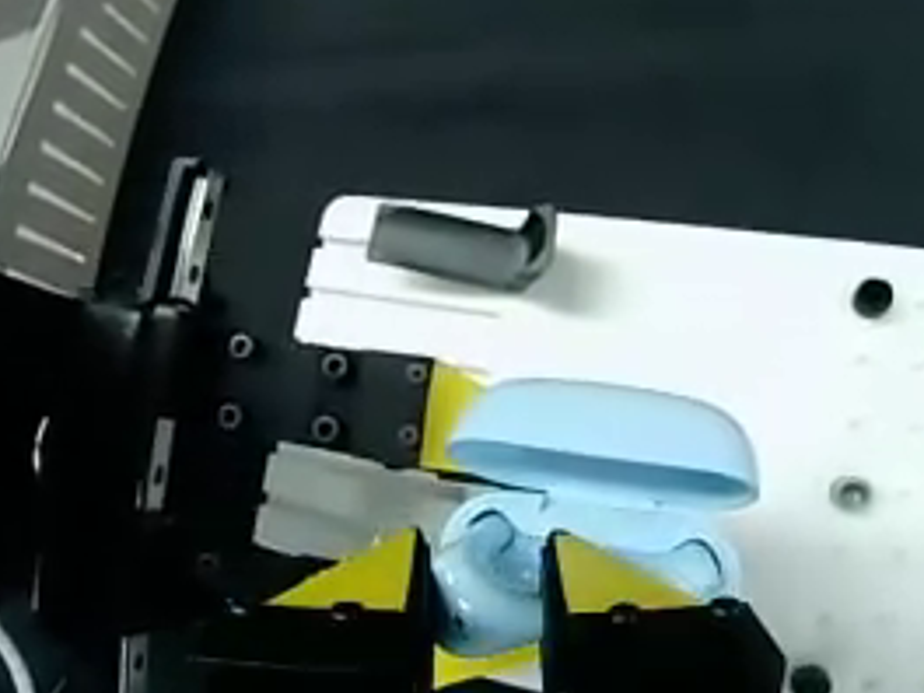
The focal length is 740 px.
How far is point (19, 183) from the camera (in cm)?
27.5
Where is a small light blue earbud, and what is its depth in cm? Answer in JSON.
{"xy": [498, 589], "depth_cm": 10.5}
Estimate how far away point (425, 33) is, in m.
0.306
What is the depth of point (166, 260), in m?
0.149
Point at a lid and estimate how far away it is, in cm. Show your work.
Position in the image: (603, 442)
Edges: (455, 424), (754, 456)
Size in the image = sqrt((754 - 455)**2 + (456 - 424)**2) = 301 px
Physical size ~ 4.3 cm
Distance = focal length * physical size / size in the image = 740 * 4.3 / 301 = 10.6 cm
